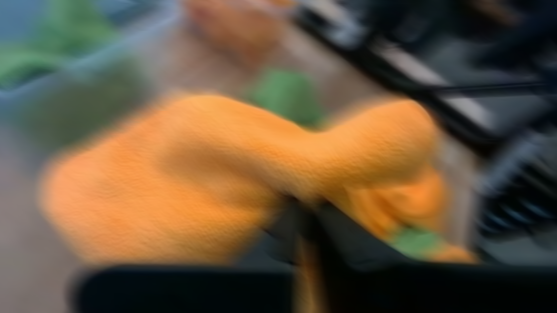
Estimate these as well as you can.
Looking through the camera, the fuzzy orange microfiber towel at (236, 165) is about 115 mm away.
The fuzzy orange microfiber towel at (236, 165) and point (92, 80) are 272 mm apart.
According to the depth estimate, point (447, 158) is 597 mm from the camera.
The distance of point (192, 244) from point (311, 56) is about 578 mm.
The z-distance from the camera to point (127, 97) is 390 mm.
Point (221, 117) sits 126 mm from the camera.
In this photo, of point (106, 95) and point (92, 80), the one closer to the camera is point (92, 80).
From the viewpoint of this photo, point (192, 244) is 106 mm away.
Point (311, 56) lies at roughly 613 mm from the camera.
